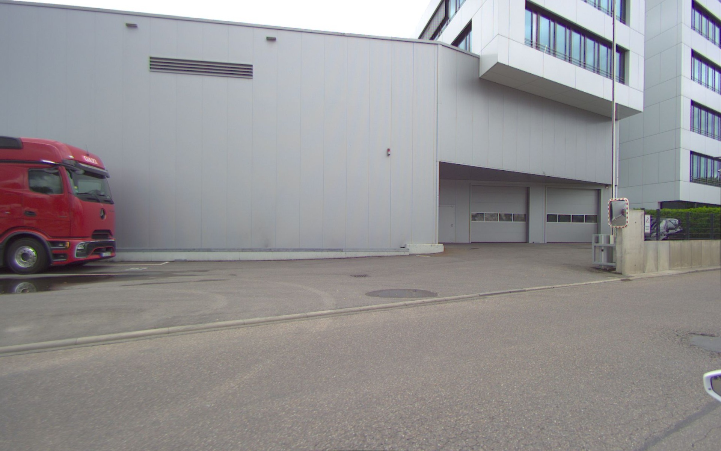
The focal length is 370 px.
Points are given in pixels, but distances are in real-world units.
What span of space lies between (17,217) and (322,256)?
9.60 m

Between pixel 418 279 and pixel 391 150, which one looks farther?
pixel 391 150

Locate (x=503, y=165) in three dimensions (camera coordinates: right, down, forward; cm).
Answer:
(727, -311, 1922)

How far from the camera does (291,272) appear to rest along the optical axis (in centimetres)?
1059

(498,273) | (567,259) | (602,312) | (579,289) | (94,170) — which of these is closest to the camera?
(602,312)

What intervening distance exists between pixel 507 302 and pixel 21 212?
1324 centimetres

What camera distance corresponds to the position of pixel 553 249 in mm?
16450

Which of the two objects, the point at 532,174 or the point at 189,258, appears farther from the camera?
the point at 532,174

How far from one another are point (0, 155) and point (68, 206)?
217 centimetres

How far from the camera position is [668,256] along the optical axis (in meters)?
14.1

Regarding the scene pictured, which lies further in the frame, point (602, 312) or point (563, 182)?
point (563, 182)

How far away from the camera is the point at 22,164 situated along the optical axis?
35.0 ft

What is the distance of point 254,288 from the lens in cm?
781

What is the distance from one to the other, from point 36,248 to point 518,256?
1589 cm

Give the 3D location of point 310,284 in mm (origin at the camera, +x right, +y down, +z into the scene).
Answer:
(-1206, 1234, 8425)

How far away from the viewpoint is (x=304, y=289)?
25.5ft

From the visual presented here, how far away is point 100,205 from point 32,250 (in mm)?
2181

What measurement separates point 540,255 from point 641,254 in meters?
3.22

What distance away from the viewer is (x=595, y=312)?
6516mm

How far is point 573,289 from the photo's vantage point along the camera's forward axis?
8.69m

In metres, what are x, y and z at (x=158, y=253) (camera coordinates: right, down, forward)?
(-7.97, 0.94, 14.37)

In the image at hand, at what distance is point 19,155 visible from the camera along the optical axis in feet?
34.9

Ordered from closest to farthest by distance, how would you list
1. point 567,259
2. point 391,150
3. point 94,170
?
point 94,170 < point 567,259 < point 391,150
